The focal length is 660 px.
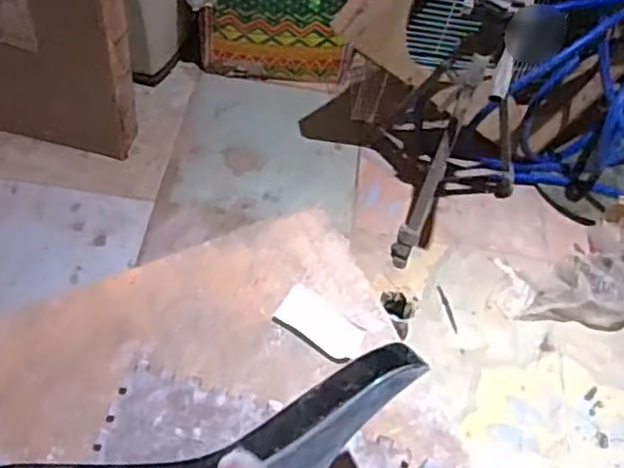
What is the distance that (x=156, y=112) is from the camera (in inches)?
56.81

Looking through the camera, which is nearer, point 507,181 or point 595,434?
point 595,434

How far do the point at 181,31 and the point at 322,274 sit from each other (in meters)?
0.876

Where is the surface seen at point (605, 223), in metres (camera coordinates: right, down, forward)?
(0.572, -0.025, 1.325)

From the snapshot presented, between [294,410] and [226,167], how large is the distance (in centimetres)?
93.7

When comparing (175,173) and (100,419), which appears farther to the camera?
(175,173)

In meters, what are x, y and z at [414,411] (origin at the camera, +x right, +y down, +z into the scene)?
(0.108, 0.187, 0.734)

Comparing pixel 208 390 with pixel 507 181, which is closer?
pixel 208 390

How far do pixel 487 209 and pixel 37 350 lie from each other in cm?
96.6

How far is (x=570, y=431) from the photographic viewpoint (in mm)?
1168

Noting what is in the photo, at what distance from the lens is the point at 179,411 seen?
2.285 feet

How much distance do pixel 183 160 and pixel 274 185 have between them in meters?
0.203

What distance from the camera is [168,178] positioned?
4.422ft

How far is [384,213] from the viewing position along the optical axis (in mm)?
1359

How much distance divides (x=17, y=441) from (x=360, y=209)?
2.712 feet

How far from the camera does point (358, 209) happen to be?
135.5 cm

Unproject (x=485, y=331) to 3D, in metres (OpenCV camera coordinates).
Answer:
(0.316, 0.176, 1.254)

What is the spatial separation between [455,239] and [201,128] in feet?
1.955

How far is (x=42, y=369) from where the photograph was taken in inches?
28.04

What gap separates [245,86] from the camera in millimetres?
1561

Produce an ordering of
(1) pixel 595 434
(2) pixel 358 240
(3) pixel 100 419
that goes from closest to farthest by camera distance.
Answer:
(3) pixel 100 419, (1) pixel 595 434, (2) pixel 358 240

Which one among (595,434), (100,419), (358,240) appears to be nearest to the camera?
(100,419)

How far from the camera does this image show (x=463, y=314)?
127.4 centimetres
